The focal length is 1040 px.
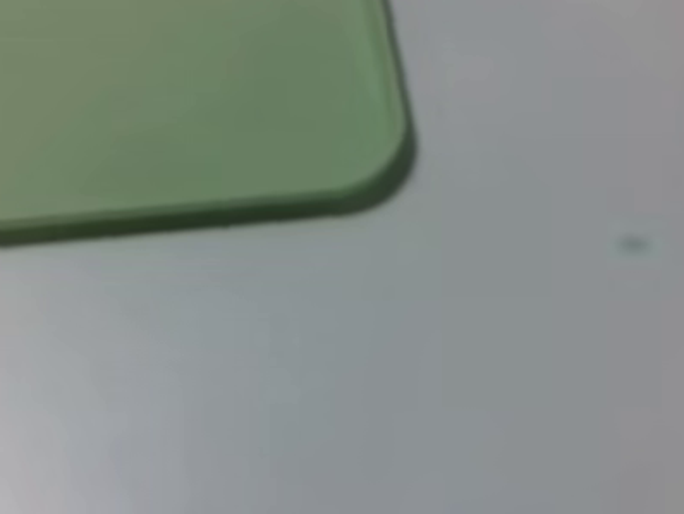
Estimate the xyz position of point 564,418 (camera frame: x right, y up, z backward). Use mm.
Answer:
(73, -53, -346)

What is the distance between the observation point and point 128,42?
40.4cm

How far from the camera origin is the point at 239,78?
39.8 cm

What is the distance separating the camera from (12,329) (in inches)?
13.91

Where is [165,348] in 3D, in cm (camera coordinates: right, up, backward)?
(-5.9, -3.1, -35.2)

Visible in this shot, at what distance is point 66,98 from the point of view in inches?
15.41

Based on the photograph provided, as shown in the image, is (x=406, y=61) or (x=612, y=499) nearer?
(x=612, y=499)

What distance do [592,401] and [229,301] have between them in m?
0.127

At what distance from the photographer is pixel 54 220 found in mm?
369

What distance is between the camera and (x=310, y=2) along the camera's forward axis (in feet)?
1.363

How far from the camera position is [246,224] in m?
0.374

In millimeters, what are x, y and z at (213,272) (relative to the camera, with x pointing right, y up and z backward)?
(-45, -5, -365)

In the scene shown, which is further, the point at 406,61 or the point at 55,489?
the point at 406,61

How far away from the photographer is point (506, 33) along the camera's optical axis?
415 mm

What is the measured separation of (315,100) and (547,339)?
0.407 feet

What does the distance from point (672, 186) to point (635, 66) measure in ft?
0.177

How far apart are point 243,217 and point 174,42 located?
8.1 cm

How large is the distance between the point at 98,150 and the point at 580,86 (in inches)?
7.23

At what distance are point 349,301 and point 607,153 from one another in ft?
0.374

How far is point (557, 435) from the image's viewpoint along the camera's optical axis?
343mm
